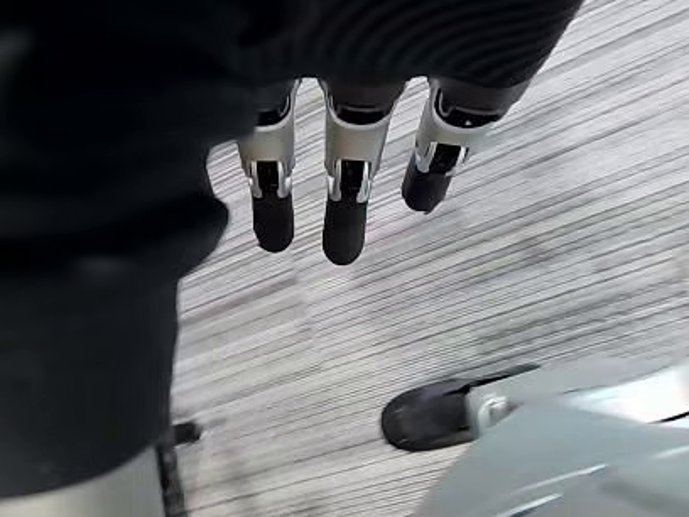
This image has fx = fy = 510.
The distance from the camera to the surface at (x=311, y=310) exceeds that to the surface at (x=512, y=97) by 495mm.
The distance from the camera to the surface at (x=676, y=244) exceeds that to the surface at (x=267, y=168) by 374mm.
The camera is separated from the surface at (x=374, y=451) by 566mm.
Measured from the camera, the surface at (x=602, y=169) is 549mm away.
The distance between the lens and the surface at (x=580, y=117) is 565mm.
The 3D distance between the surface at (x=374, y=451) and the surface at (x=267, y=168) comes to 488mm.
